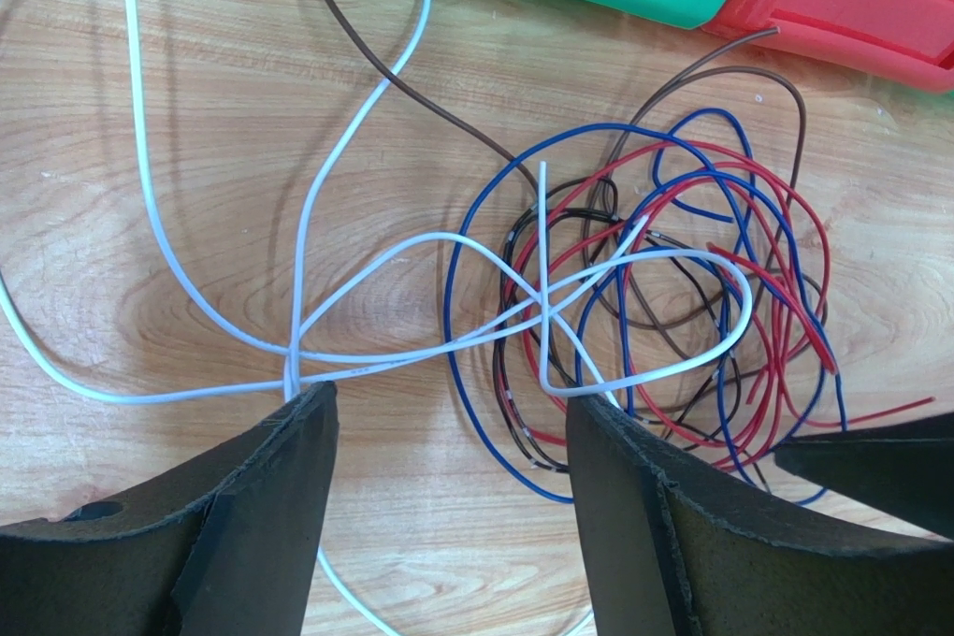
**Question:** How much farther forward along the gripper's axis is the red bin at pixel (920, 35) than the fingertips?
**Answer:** approx. 0.122 m

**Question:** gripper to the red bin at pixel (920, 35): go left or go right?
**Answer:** right

